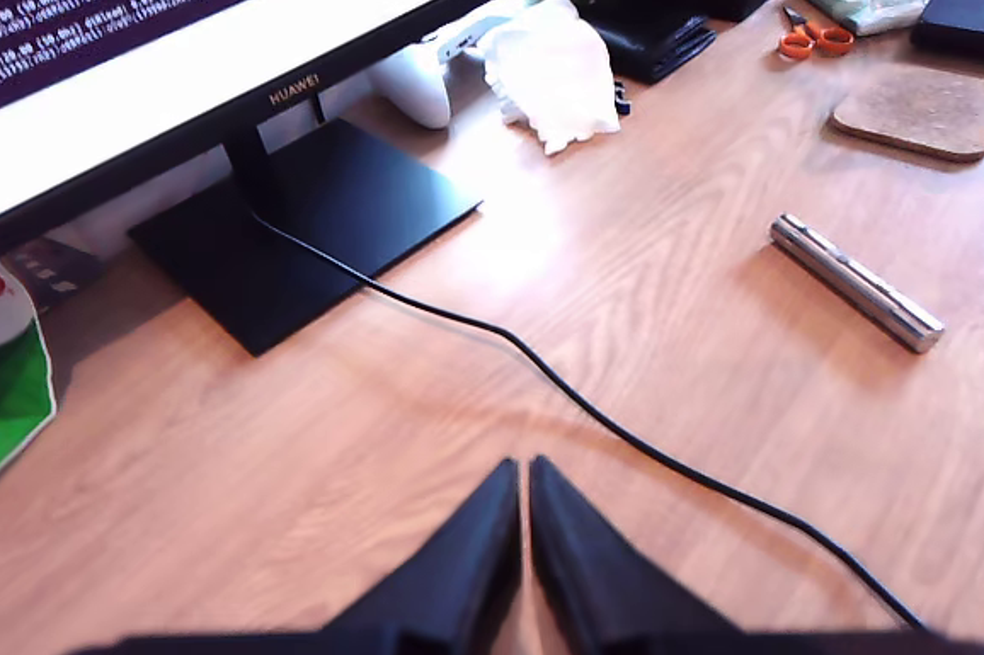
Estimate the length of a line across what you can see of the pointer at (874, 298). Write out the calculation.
True size ≈ 11.0 cm
Edge pixels: (772, 222), (933, 342)
Size in pixels = sqrt((933 - 772)^2 + (342 - 222)^2) = 201 px
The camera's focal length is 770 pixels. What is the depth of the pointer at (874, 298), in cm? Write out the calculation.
Depth = focal length * true size / size in pixels = 770 * 11.0 / 201 = 42.1 cm
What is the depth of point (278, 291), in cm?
48.2
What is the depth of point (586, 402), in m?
0.387
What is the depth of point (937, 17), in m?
0.572
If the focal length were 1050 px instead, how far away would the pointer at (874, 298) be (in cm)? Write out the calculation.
Depth = focal length * true size / size in pixels = 1050 * 11.0 / 201 = 57.5 cm
